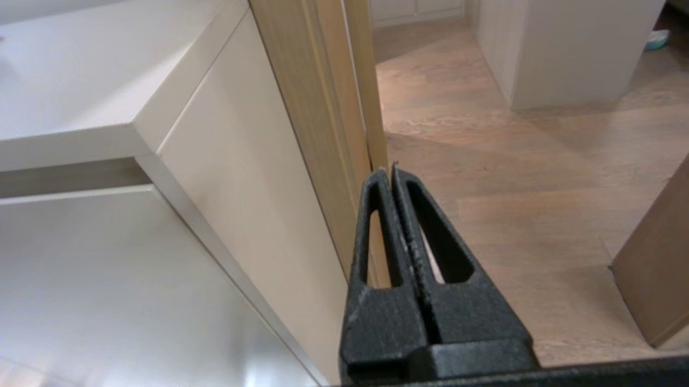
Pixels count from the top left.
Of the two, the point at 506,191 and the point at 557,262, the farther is the point at 506,191.
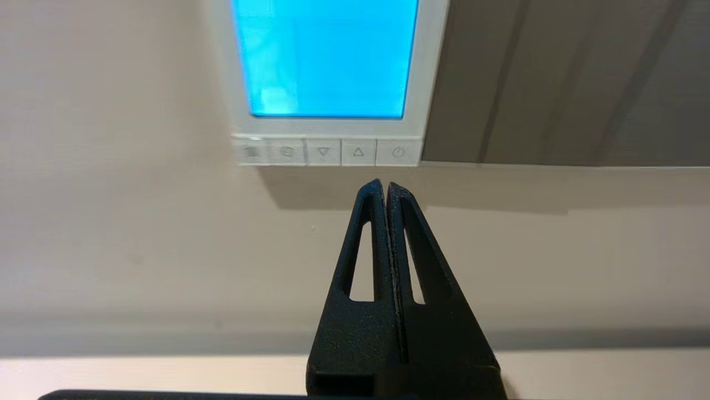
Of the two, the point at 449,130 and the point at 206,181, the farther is the point at 206,181.
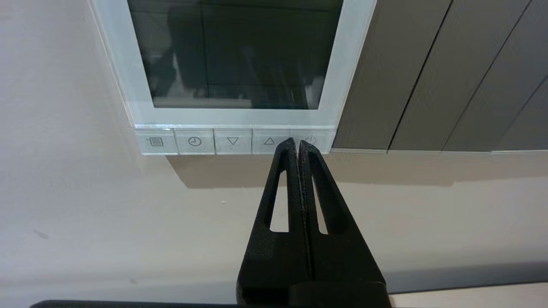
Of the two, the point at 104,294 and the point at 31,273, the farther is the point at 104,294.
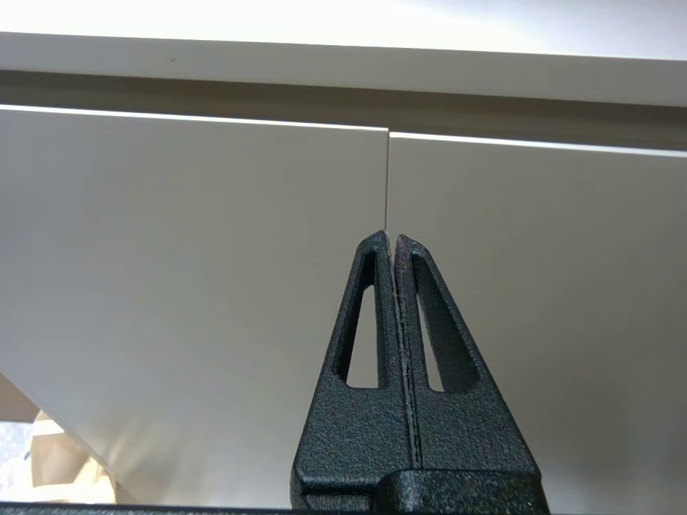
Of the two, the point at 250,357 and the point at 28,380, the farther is the point at 28,380.
